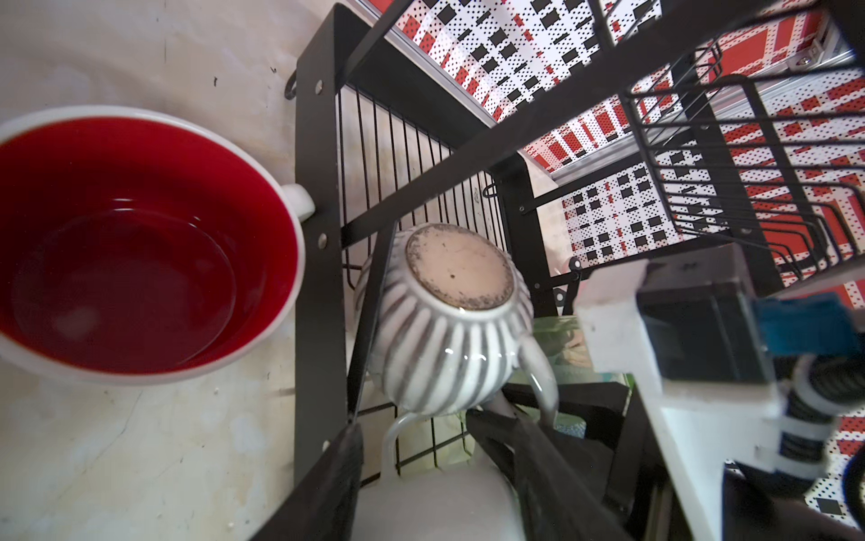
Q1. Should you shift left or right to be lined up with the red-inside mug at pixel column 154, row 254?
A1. Left

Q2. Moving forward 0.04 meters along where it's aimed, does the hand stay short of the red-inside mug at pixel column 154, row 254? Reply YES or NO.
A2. YES

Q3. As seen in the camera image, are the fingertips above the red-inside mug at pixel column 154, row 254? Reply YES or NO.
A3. NO

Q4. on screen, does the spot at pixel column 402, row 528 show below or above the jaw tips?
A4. Below

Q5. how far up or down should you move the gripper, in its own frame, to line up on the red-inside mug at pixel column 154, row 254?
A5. 0.027 meters up

